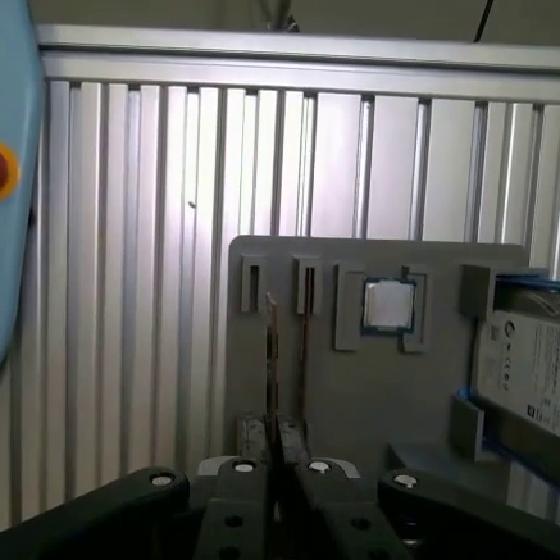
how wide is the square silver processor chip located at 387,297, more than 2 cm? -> yep
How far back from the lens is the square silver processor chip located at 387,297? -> ~337 mm
